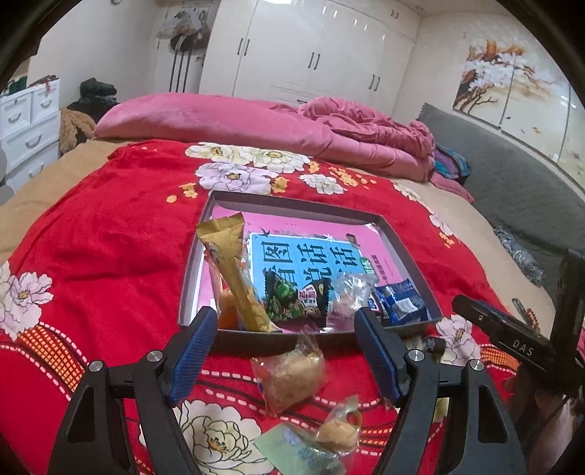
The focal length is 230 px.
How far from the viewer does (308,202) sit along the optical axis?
1.190 feet

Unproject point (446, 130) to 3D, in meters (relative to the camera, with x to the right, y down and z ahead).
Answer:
(1.379, -1.048, 1.402)

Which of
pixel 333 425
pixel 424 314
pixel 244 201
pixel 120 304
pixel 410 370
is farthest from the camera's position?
pixel 244 201

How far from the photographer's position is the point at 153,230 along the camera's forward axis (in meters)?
0.260

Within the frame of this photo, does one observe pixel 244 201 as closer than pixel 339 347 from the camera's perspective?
No

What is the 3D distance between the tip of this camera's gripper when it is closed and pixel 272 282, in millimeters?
92

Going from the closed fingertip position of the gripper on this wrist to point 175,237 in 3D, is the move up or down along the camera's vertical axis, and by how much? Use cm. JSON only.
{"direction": "up", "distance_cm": 5.1}

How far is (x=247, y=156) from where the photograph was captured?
505mm

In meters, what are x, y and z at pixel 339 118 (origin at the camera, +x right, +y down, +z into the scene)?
(0.208, -0.533, 0.779)

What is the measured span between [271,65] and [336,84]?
79.4cm

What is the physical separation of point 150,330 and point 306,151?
63.4 centimetres

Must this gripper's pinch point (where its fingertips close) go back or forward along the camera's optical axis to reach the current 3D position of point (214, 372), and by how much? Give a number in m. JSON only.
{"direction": "forward", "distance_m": 0.032}

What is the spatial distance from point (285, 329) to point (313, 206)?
0.721 ft

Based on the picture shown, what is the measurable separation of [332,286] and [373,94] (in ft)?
9.679

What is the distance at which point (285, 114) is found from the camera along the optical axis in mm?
689

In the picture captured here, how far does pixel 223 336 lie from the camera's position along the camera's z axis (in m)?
0.169

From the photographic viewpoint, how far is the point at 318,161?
0.578m

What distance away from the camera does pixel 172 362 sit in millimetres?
68

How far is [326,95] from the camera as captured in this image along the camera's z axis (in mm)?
2163

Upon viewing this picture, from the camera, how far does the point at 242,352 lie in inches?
7.23

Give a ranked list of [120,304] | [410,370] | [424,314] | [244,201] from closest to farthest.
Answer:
1. [410,370]
2. [120,304]
3. [424,314]
4. [244,201]

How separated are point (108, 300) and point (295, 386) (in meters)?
0.203

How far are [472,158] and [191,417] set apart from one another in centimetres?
198.0

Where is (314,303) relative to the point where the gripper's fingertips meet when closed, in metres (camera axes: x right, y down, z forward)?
(0.025, 0.015, 0.080)

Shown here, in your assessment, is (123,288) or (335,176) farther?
(335,176)

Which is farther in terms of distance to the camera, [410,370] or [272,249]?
[272,249]

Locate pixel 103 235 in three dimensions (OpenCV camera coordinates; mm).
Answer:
(-243, -20, 224)
